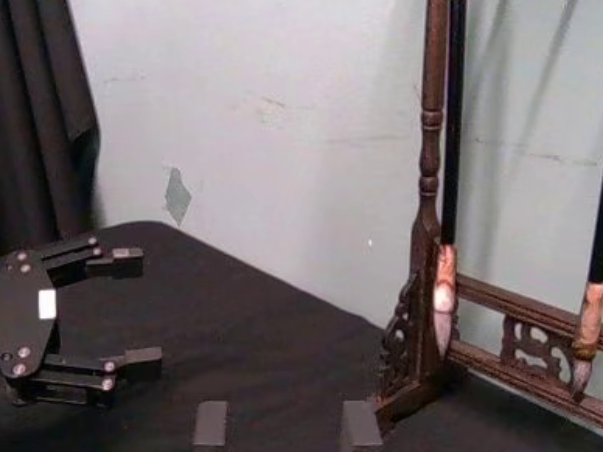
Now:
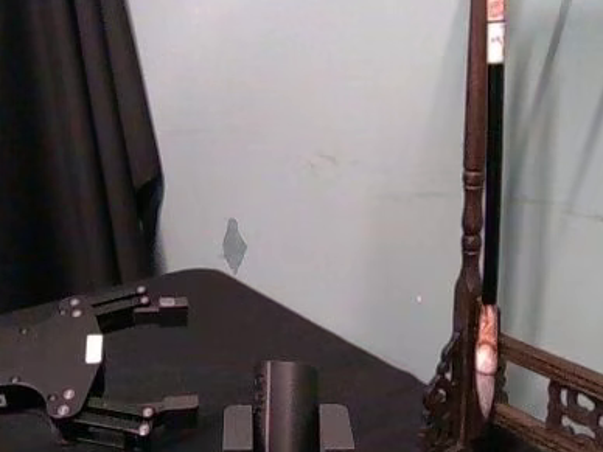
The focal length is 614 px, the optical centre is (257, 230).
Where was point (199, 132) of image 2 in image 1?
[138, 79]
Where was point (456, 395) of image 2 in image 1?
[413, 334]
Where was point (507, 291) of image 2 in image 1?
[461, 230]
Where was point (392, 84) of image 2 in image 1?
[342, 24]
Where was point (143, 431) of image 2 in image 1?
[106, 386]
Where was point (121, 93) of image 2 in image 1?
[52, 38]
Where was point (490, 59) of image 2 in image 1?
out of view
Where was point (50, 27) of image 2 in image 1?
out of view
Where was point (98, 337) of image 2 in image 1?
[51, 292]
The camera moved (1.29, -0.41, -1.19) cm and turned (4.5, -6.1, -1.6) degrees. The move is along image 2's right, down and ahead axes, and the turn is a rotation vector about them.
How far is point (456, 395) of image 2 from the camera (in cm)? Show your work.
Same point in image 1: (413, 334)
Lens distortion: small
Corrected for the turn = (413, 334) rotated by (-4.5, 6.1, 1.6) degrees = (484, 394)
Shift in x = 484 - 456 = 28 px
Pixels from centre = 484 - 257 = 227 px
Depth = (focal length * move right - pixels from centre * move ahead) / shift = (614 * 1.29 - 227 * (-1.19)) / 28 = (792.06 - (-270.13)) / 28 = 1062.19 / 28 = 37.9 cm
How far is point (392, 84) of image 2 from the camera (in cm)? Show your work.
Same point in image 1: (342, 24)
Lens distortion: small
Corrected for the turn = (342, 24) rotated by (-4.5, 6.1, 1.6) degrees = (412, 76)
Shift in x = 412 - 392 = 20 px
Pixels from centre = 412 - 257 = 155 px
Depth = (focal length * move right - pixels from centre * move ahead) / shift = (614 * 1.29 - 155 * (-1.19)) / 20 = (792.06 - (-184.45)) / 20 = 976.51 / 20 = 48.8 cm
